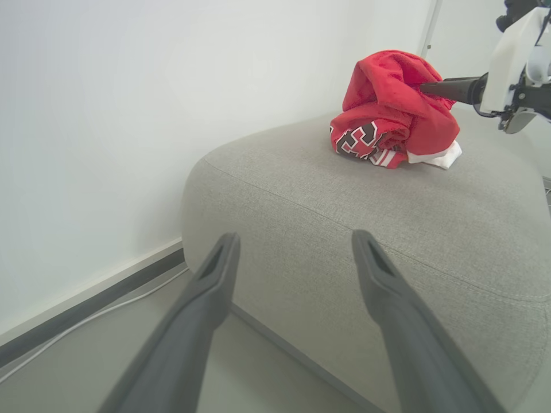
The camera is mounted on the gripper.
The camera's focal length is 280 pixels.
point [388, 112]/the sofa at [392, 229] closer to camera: The sofa at [392, 229]
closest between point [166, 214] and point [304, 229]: Point [304, 229]
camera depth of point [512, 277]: 25.1 cm
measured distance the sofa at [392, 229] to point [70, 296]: 59.3 cm
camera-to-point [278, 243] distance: 36.6 cm
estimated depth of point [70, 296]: 54.8 cm
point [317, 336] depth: 36.4 cm
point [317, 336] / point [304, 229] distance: 14.9 cm
